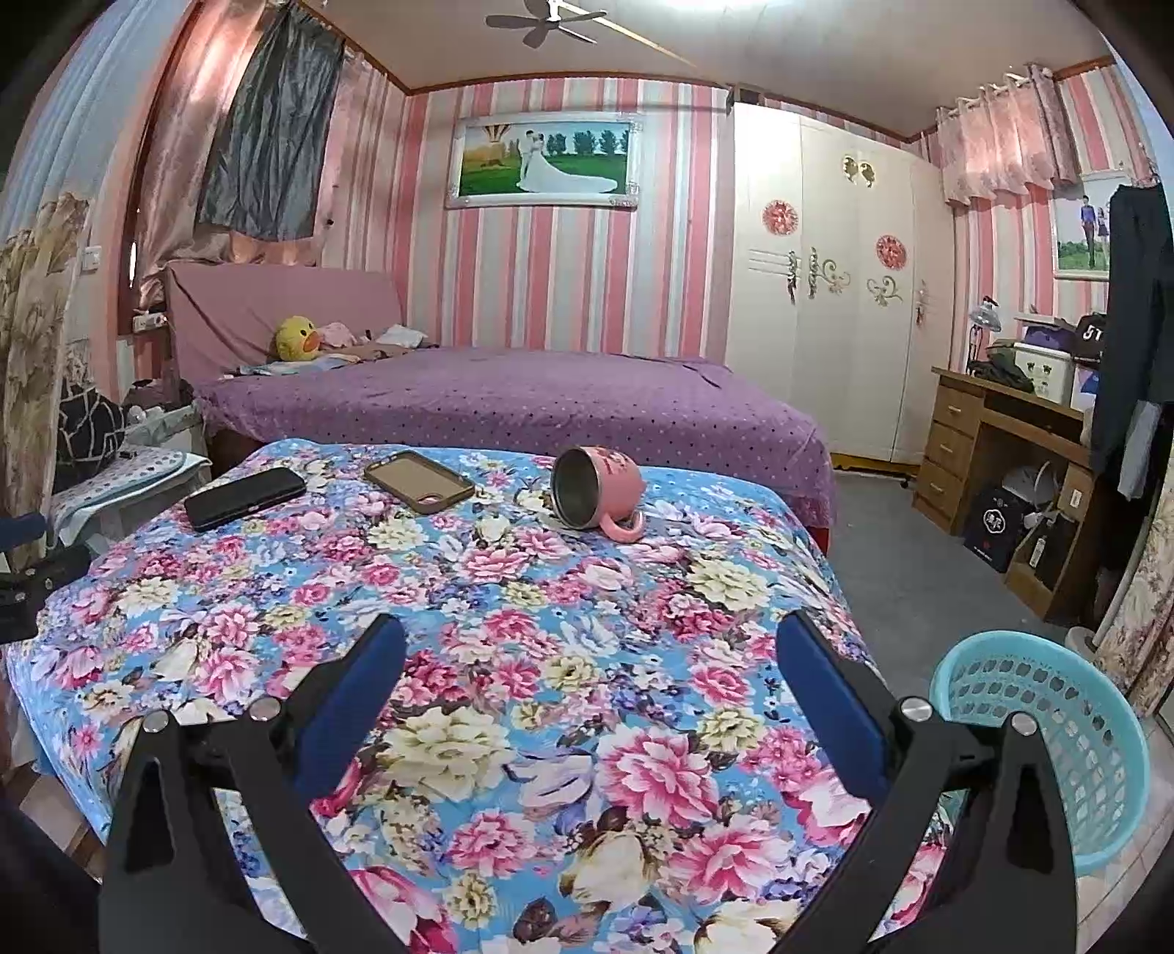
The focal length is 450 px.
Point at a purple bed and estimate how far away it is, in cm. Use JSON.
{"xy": [514, 403], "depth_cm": 113.5}
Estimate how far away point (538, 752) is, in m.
0.194
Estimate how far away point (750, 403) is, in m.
1.239
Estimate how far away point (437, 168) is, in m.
2.565
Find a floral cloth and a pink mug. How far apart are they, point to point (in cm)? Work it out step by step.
Floral cloth: at (514, 623), depth: about 29.2 cm
Pink mug: at (596, 495), depth: about 41.2 cm
Gap across the image: about 10.1 cm
Depth gap = 41.2 - 29.2 = 12.0 cm
Total distance = sqrt(gap across the image^2 + depth gap^2) = sqrt(10.1^2 + 12.0^2) = 15.7 cm
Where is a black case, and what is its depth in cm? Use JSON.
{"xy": [243, 497], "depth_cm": 39.9}
